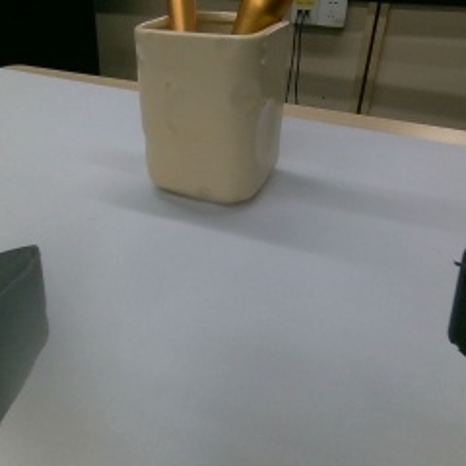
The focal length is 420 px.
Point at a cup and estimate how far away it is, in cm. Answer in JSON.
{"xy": [210, 72], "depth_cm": 23.4}
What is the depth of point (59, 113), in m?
0.45
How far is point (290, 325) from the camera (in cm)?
20.1
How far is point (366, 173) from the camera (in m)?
0.33
